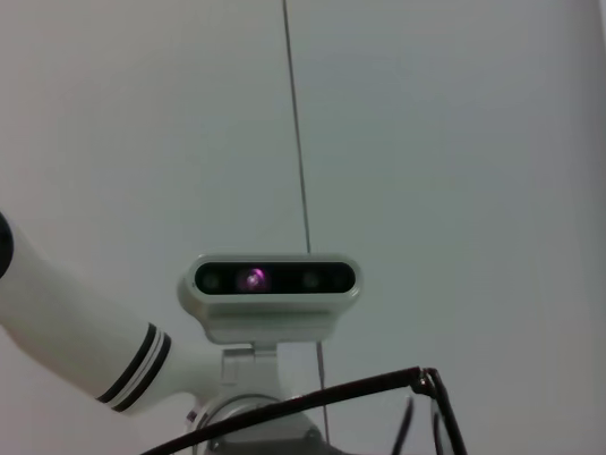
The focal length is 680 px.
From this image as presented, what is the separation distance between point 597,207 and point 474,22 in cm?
26.6

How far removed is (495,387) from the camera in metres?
0.81

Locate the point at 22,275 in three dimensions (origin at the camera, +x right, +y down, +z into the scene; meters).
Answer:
(-0.152, 0.026, 0.377)

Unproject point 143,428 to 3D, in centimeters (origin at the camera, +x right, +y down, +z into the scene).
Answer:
(-17.4, 21.9, 75.2)

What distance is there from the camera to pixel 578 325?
826 millimetres

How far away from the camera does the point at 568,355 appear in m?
0.82

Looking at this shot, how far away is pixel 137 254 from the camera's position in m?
0.75

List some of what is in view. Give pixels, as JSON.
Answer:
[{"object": "glasses", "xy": [335, 394]}]

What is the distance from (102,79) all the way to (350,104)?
0.27m

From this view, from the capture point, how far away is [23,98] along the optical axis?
733 mm

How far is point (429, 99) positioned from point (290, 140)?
0.544 ft

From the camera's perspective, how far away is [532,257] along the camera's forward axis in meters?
0.81

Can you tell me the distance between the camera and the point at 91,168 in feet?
2.43

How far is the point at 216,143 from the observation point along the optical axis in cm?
75.7

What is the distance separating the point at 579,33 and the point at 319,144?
0.33 metres
